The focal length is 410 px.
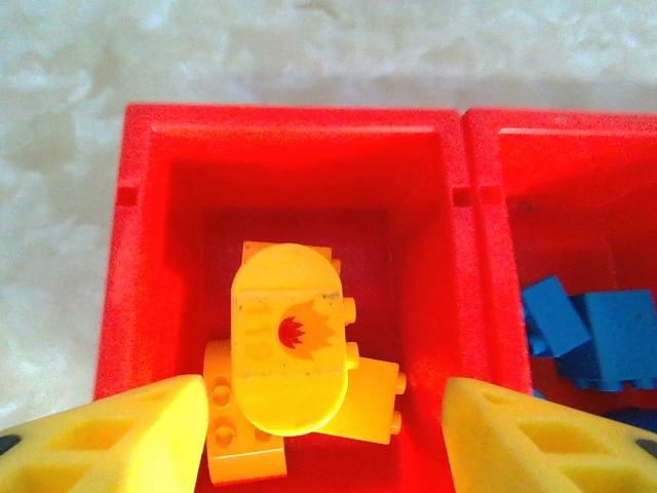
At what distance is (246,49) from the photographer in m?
0.238

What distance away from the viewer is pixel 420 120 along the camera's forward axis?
0.145m

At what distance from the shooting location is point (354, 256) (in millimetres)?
209

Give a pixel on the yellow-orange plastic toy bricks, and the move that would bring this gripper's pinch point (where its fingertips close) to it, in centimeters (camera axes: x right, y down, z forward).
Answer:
(360,400), offset (1.5, 2.6, 6.9)

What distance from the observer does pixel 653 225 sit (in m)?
0.200

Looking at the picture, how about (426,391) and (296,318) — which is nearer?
(296,318)

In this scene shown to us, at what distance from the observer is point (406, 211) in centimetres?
18.8

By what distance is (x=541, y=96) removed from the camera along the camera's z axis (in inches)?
9.60

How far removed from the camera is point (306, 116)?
0.467 ft

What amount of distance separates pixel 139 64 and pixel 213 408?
0.194 metres

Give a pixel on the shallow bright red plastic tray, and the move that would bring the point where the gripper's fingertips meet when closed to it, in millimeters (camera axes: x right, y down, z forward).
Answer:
(291, 115), offset (-12, -81, 48)

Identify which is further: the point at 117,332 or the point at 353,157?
the point at 353,157

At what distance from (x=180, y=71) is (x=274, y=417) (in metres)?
0.199

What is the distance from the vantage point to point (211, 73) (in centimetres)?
23.3

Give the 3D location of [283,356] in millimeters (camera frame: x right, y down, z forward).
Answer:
(-12, 35, 134)

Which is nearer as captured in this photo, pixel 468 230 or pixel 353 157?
pixel 468 230

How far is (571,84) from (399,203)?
0.150m

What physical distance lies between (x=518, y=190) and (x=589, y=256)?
0.202 ft

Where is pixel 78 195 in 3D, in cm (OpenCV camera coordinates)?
(-12.8, -2.9, 21.1)
